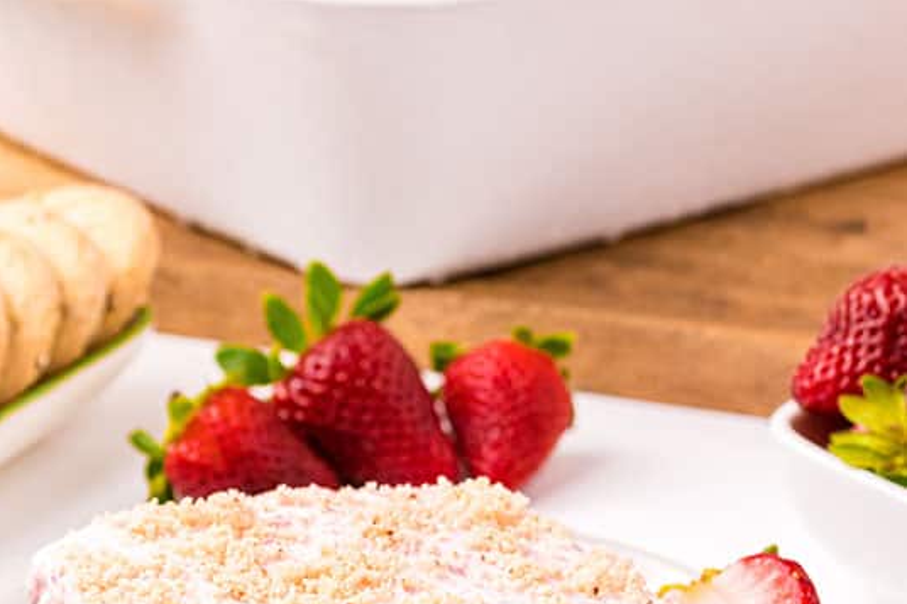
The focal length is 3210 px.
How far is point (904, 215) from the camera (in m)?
0.799
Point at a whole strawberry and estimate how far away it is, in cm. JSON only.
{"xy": [356, 386], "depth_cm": 62.0}
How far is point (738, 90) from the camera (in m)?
0.762
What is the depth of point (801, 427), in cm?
59.8
